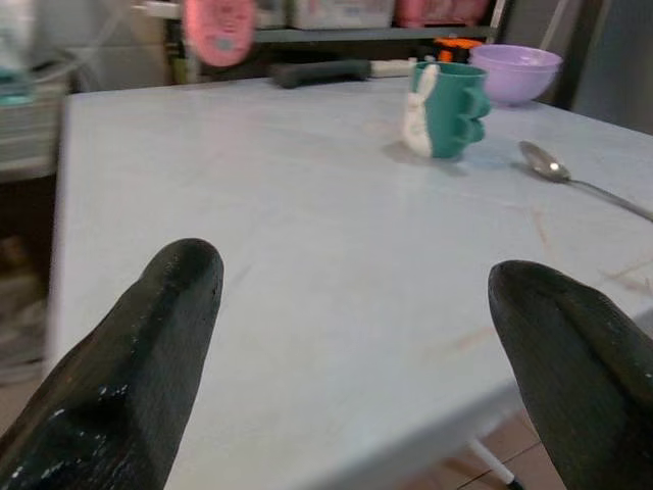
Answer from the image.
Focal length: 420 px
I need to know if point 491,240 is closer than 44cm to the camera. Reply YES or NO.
YES
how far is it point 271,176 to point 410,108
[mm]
172mm
